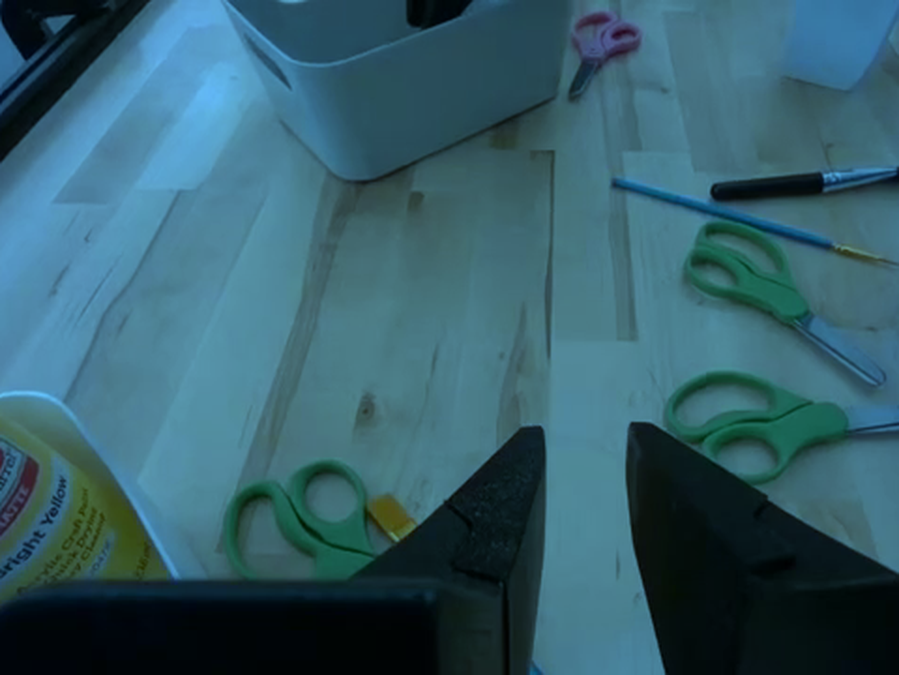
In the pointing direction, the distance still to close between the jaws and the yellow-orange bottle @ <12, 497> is 4 cm.
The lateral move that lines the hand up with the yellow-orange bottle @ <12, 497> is 14 cm left.
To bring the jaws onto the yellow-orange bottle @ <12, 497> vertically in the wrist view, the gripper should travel 4 cm down.
